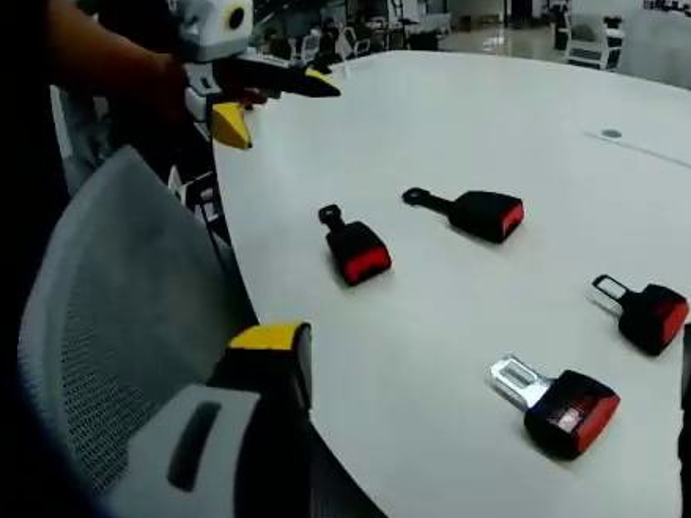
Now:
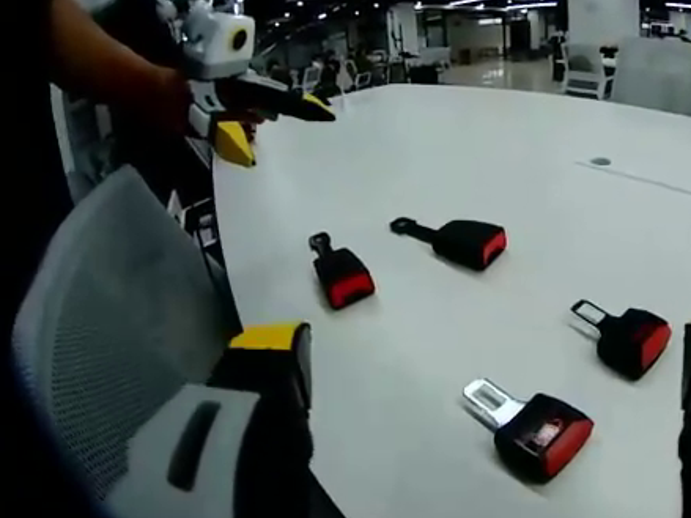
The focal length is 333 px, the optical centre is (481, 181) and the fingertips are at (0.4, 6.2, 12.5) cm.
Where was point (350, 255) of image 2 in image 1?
[364, 229]
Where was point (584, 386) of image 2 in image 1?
[607, 361]
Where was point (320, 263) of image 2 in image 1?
[332, 238]
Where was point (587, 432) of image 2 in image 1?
[614, 407]
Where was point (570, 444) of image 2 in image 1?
[599, 420]
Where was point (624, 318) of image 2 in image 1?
[644, 294]
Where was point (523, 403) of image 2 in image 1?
[552, 381]
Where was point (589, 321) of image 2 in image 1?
[610, 297]
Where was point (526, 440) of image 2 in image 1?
[558, 418]
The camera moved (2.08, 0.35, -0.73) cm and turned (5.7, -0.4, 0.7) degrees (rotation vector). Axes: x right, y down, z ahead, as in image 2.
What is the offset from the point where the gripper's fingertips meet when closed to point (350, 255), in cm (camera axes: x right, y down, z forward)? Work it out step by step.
Match in image 1: (364, 229)
Lens distortion: too large to triangulate
Depth ≈ 32.7 cm
Right of the camera ≈ -14.0 cm
Down from the camera ≈ 7.9 cm
From the fingertips = (right, down, depth) - fingertips = (-14.0, 7.9, 32.7) - (0.4, 6.2, 12.5) = (-14.4, 1.7, 20.2) cm
Between the fingers? no
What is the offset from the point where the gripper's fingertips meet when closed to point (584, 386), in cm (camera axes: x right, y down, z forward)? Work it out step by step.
Match in image 1: (607, 361)
Lens distortion: too large to triangulate
Depth ≈ 20.1 cm
Right of the camera ≈ 7.5 cm
Down from the camera ≈ 15.0 cm
From the fingertips = (right, down, depth) - fingertips = (7.5, 15.0, 20.1) - (0.4, 6.2, 12.5) = (7.1, 8.8, 7.6) cm
Between the fingers? no
